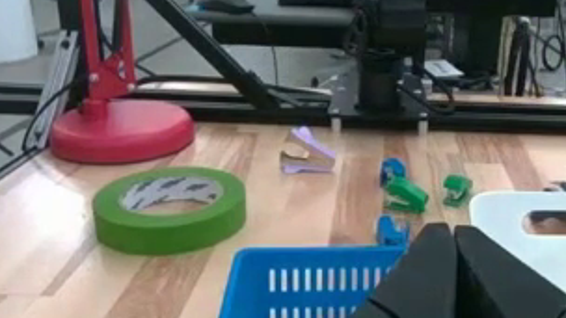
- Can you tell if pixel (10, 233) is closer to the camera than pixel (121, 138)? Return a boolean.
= True
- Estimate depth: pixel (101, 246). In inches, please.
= 19.5
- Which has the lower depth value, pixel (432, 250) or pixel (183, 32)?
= pixel (432, 250)
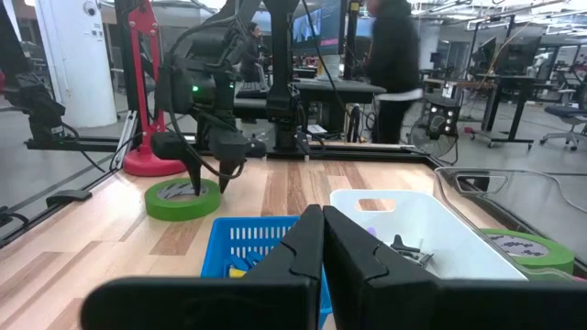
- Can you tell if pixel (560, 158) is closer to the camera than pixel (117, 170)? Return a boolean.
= False
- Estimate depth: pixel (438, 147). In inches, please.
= 132.0
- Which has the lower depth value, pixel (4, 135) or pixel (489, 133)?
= pixel (4, 135)
